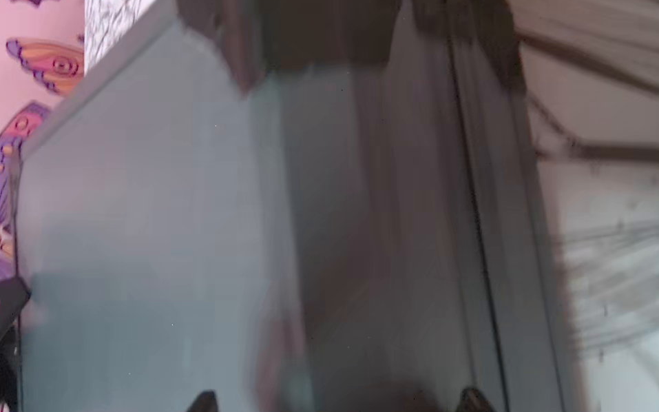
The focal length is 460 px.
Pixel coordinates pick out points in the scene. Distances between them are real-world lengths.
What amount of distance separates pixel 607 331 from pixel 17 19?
0.671 metres

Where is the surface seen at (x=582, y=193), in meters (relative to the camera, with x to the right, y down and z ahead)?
(0.080, -0.004, 0.147)

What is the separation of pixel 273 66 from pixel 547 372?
0.116 metres

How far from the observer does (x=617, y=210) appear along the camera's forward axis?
0.140m

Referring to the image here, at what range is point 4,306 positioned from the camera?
27.8 cm

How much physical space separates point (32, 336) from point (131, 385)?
0.155 meters

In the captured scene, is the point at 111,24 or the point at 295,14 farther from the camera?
the point at 111,24

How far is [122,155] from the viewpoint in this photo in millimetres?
164

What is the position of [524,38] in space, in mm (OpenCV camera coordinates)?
(68, -55, 156)

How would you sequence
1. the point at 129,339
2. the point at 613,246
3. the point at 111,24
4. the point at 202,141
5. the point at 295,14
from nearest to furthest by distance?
the point at 295,14, the point at 202,141, the point at 613,246, the point at 129,339, the point at 111,24

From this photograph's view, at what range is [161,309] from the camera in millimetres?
145

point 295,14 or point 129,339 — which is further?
point 129,339

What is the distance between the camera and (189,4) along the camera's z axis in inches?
4.67

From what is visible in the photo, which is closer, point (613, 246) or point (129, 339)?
point (613, 246)

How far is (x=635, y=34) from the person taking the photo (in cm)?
13.2

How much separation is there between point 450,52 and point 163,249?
0.099 m

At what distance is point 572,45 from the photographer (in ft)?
0.475

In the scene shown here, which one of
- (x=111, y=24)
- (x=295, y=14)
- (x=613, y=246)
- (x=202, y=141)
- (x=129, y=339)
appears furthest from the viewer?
(x=111, y=24)

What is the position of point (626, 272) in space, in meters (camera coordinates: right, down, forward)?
(0.089, 0.018, 0.140)

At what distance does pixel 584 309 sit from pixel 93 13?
538mm

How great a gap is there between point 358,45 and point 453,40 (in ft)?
0.133

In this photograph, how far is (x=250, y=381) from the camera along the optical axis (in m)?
0.110

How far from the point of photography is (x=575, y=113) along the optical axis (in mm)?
146
